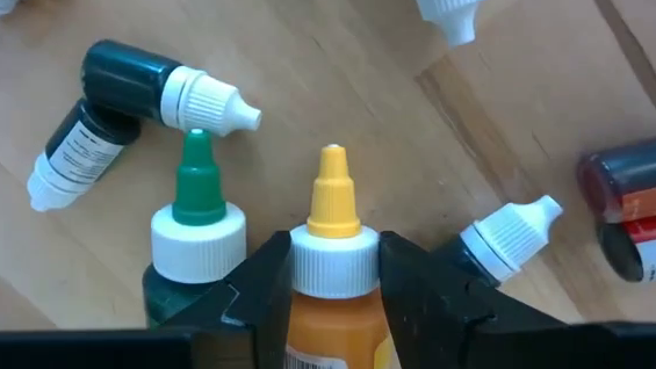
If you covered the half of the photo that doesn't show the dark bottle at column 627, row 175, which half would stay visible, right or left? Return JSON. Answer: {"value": "right"}
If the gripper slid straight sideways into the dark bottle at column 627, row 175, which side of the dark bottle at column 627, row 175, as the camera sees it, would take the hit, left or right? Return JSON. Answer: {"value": "left"}
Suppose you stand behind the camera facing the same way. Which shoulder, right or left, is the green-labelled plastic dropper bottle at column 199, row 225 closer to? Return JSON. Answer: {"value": "left"}
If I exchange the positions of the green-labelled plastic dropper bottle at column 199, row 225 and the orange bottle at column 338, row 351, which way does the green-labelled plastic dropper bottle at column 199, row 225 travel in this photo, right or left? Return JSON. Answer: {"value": "right"}
